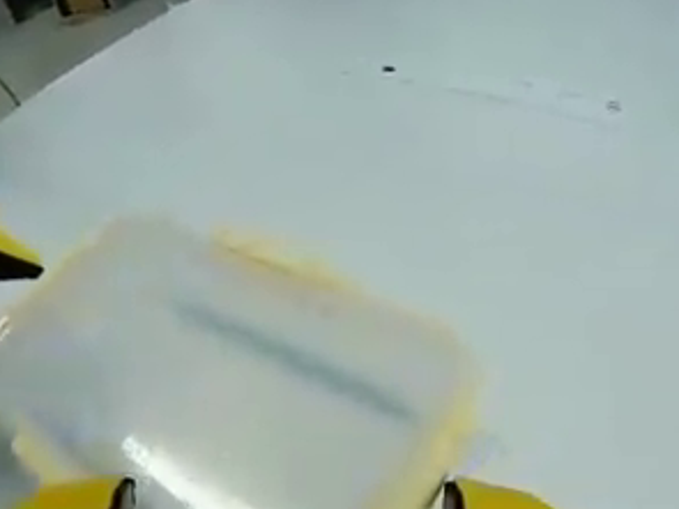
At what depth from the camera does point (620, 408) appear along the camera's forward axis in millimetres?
183

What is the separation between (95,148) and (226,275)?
263 mm

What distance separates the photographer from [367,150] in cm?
33.6

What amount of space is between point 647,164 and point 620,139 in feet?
0.110

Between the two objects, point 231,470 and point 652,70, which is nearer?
point 231,470

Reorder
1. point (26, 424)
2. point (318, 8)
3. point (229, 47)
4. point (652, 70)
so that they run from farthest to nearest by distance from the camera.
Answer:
1. point (318, 8)
2. point (229, 47)
3. point (652, 70)
4. point (26, 424)

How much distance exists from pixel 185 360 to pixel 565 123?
316 mm

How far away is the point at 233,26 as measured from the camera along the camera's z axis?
1.954 ft

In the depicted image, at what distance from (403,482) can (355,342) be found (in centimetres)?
6.6

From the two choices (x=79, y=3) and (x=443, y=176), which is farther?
(x=79, y=3)

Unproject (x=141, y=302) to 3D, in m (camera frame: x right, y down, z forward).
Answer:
(-0.100, 0.025, 0.230)

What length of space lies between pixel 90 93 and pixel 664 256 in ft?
1.975

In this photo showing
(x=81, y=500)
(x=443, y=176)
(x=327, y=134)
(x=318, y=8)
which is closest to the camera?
(x=81, y=500)

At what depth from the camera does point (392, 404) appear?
0.185m

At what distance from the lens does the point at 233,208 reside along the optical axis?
1.015 feet

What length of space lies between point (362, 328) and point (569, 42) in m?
0.430

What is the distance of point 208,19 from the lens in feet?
2.123

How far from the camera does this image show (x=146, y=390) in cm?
19.9

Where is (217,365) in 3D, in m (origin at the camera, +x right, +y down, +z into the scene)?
(-0.053, 0.049, 0.205)

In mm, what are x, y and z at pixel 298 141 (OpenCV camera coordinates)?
(-30, -85, 358)

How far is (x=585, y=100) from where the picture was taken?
36.2 cm

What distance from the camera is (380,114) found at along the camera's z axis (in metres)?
0.371

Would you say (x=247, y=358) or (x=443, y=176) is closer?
(x=247, y=358)
